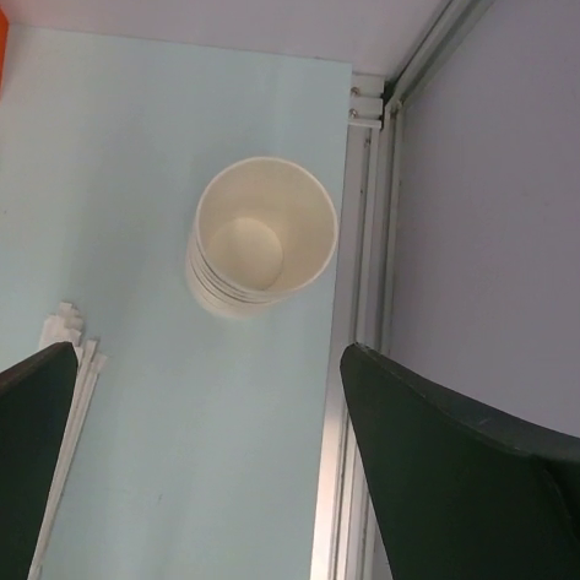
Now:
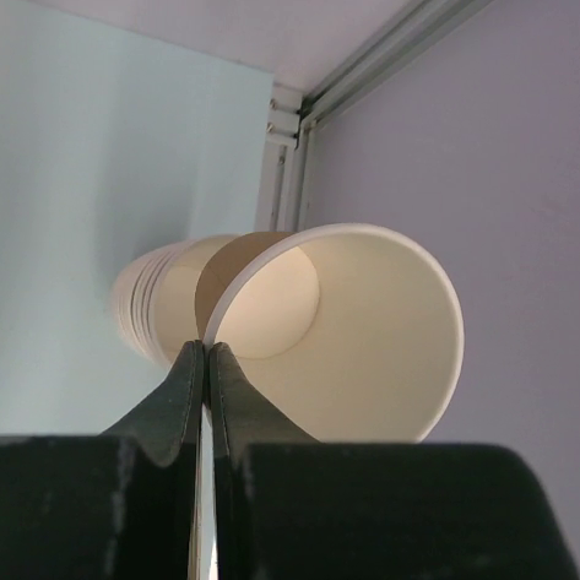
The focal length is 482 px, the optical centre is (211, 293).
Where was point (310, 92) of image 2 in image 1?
[392, 75]
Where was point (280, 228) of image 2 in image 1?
[369, 204]
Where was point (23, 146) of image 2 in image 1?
[135, 151]
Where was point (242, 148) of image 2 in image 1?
[325, 133]
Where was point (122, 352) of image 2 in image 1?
[221, 319]
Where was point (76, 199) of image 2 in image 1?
[179, 190]
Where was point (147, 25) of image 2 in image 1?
[232, 39]
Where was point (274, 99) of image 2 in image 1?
[355, 88]
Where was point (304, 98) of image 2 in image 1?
[386, 82]
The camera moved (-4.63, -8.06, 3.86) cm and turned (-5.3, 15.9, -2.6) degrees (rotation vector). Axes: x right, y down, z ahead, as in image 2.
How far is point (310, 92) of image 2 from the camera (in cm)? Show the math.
Match in image 1: (392, 75)
Lens distortion: small
With the camera's turn undone = (392, 75) rotated by (5.3, -15.9, 2.6) degrees = (265, 41)
Shift in y = 41 - 92 = -51 px
Pixels from centre = 41 - 293 = -252 px
Depth = (focal length * move down - pixels from centre * move ahead) / shift = (482 * (-8.06) - (-252) * 3.86) / (-51) = (-3884.92 - (-972.72)) / (-51) = -2912.2 / (-51) = 57.1 cm
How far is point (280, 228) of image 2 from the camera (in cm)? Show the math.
Match in image 1: (369, 204)
Lens distortion: small
With the camera's turn undone = (369, 204) rotated by (5.3, -15.9, 2.6) degrees = (236, 167)
Shift in y = 167 - 228 = -61 px
Pixels from centre = 167 - 293 = -126 px
Depth = (focal length * move down - pixels from centre * move ahead) / shift = (482 * (-8.06) - (-126) * 3.86) / (-61) = (-3884.92 - (-486.36)) / (-61) = -3398.56 / (-61) = 55.7 cm
